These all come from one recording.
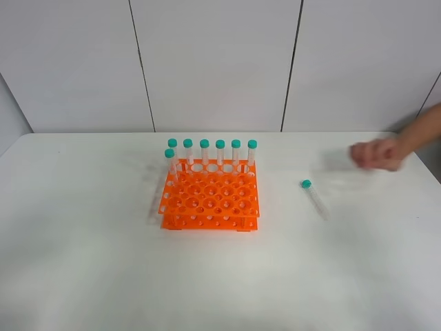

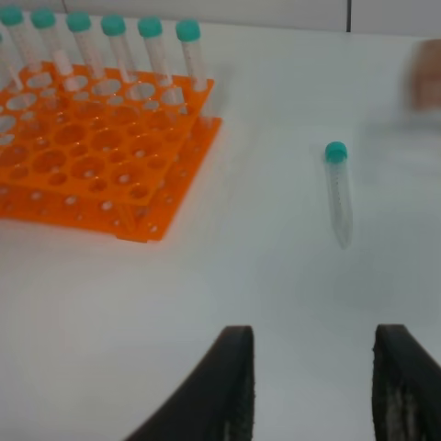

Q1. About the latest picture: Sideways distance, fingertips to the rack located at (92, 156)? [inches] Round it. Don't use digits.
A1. Left: six inches.

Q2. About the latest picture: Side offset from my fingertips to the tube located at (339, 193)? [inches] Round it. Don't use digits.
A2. Right: two inches.

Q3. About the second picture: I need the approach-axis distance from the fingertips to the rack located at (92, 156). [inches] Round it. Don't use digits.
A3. Fourteen inches.

